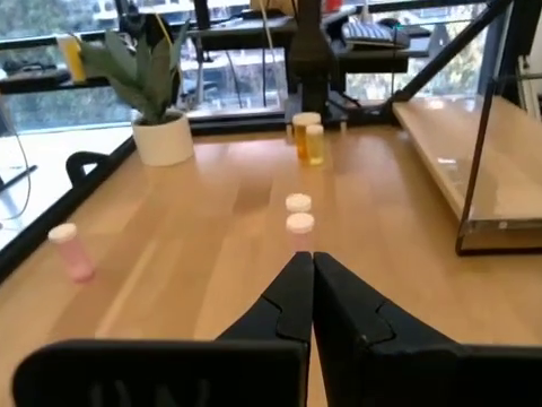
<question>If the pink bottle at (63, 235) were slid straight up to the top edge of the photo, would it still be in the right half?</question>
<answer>no</answer>
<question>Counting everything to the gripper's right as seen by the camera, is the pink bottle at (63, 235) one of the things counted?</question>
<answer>no</answer>
